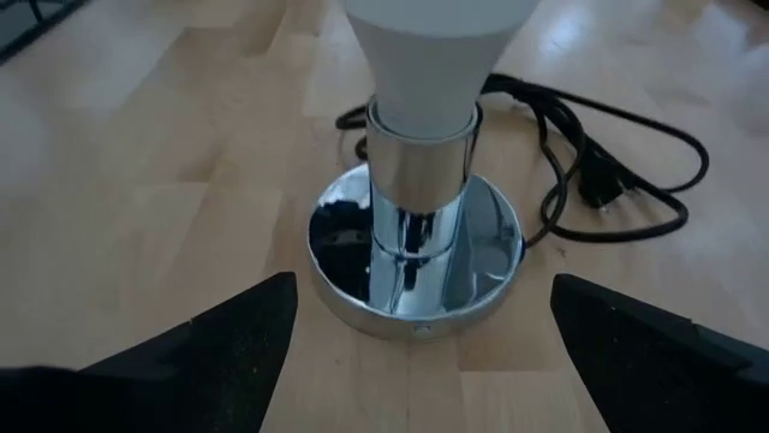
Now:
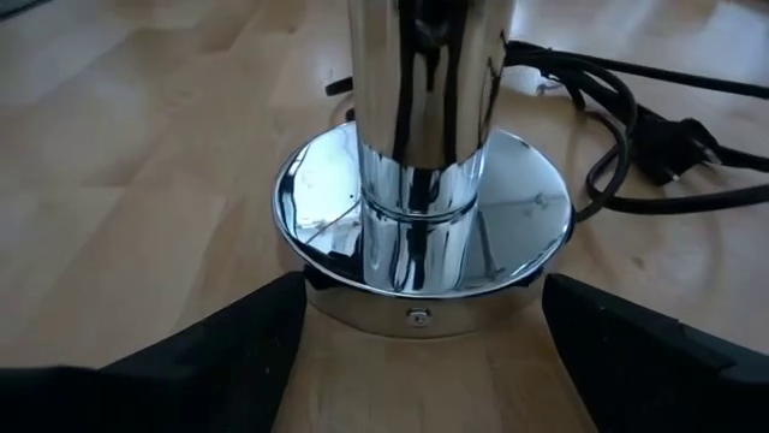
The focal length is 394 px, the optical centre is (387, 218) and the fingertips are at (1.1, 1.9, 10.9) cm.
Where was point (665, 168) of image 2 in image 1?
[597, 198]
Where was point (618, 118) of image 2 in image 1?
[571, 143]
